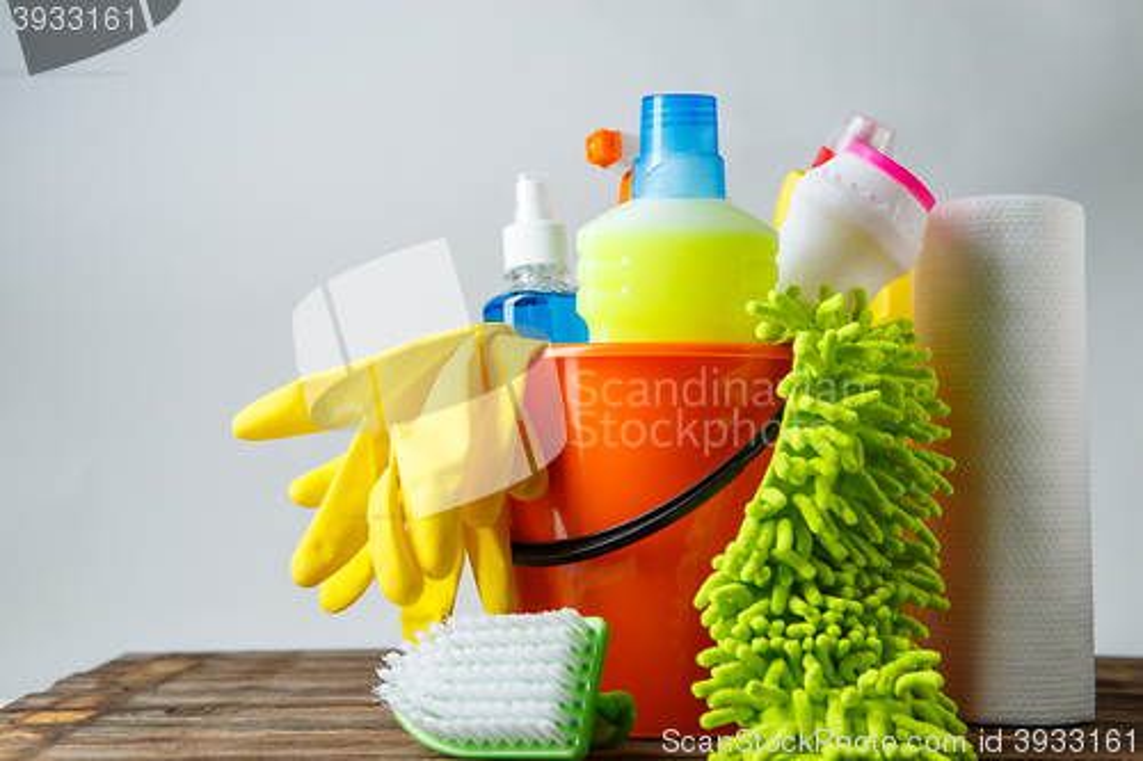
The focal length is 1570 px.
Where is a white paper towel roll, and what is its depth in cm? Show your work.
Position in the image: (1011, 458)
Opposite edges: (1002, 197), (1025, 723)
Span in pixels = √((1025 - 1002)² + (723 - 197)²) = 527 px
Physical span ≈ 22.2 cm
Distance = focal length · physical span / span in pixels = 1570 · 22.2 / 527 = 66.1 cm
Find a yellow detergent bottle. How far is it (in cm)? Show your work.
Position in the image: (675, 241)
Opposite edges: (666, 339), (689, 94)
Span in pixels = √((689 - 666)² + (339 - 94)²) = 246 px
Physical span ≈ 10.1 cm
Distance = focal length · physical span / span in pixels = 1570 · 10.1 / 246 = 64.5 cm
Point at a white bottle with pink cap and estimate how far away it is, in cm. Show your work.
Position in the image: (853, 225)
Opposite edges: (782, 289), (910, 174)
Span in pixels = √((910 - 782)² + (289 - 174)²) = 172 px
Physical span ≈ 7.0 cm
Distance = focal length · physical span / span in pixels = 1570 · 7.0 / 172 = 63.9 cm
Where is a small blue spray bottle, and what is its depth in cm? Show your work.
Position in the image: (538, 270)
Opposite edges: (526, 174), (542, 339)
Span in pixels = √((542 - 526)² + (339 - 174)²) = 166 px
Physical span ≈ 7.9 cm
Distance = focal length · physical span / span in pixels = 1570 · 7.9 / 166 = 74.7 cm
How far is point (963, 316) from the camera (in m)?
0.670
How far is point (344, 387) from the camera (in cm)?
64.6
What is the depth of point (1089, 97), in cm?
99.6
